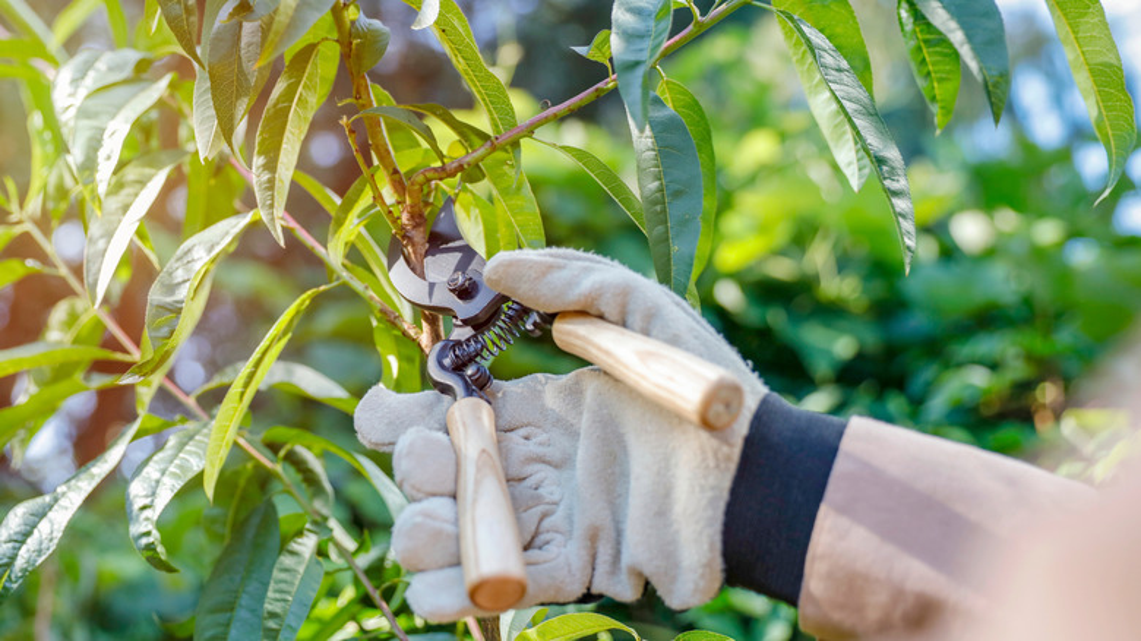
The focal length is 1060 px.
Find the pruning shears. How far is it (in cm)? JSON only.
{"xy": [477, 416], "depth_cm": 49.5}
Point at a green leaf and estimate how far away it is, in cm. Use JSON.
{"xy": [863, 126], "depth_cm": 50.8}
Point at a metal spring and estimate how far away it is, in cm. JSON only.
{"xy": [490, 337], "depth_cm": 53.5}
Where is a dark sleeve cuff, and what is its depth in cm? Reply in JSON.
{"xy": [777, 496], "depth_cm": 46.6}
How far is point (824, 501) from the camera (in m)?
0.454
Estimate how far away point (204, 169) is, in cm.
70.4
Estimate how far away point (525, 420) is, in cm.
54.8
